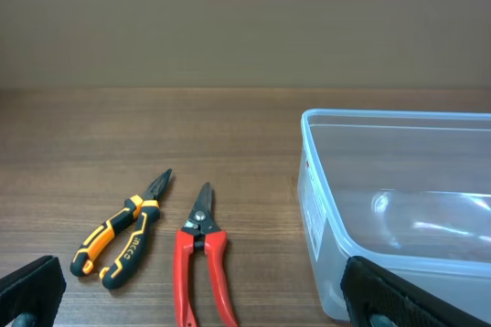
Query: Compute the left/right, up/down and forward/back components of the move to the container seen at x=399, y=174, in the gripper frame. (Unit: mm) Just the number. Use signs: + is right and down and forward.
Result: [219, 84, 224]
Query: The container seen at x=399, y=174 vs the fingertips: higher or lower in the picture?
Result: higher
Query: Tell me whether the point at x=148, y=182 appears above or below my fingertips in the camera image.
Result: above
